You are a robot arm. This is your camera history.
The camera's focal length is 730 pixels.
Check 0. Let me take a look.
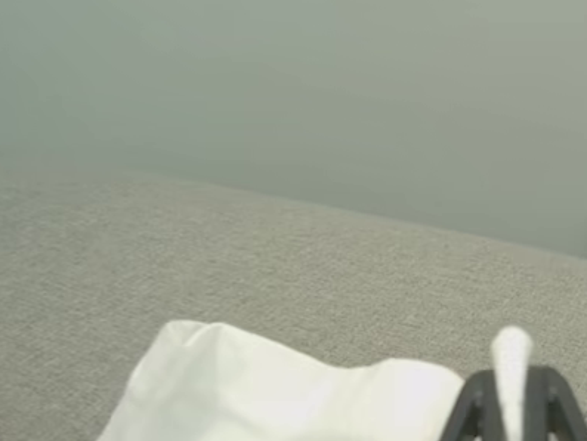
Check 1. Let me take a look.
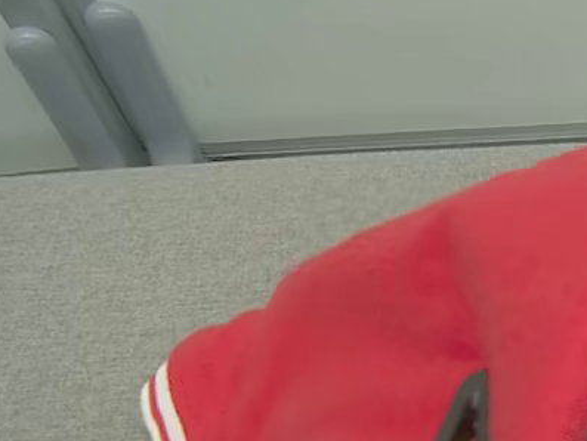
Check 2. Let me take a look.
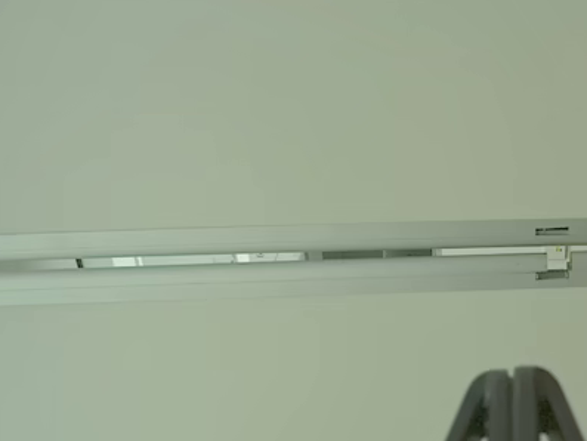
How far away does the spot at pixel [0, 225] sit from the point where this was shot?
~0.603 meters.
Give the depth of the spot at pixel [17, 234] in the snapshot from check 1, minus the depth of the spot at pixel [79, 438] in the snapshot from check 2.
-0.294 meters.
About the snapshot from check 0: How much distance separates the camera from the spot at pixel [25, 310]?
~0.370 meters.
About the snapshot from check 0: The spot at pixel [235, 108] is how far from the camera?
~0.834 meters.
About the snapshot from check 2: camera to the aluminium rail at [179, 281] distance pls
~0.582 meters.
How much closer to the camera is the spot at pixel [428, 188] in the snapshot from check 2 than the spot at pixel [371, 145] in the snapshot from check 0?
0.228 meters.
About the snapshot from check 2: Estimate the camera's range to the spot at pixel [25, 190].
~0.592 meters.
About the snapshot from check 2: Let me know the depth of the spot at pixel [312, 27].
~0.514 meters.
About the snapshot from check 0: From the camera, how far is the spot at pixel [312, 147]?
~0.795 meters.
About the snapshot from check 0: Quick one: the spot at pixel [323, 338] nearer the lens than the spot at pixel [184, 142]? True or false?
True.
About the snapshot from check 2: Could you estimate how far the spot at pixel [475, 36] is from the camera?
~0.489 meters.
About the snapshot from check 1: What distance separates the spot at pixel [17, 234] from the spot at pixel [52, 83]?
~0.344 meters.
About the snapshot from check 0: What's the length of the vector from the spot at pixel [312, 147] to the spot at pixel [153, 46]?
~0.204 meters.
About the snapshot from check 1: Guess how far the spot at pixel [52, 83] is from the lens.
~0.667 meters.
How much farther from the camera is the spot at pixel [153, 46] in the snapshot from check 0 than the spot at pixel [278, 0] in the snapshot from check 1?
0.248 meters.
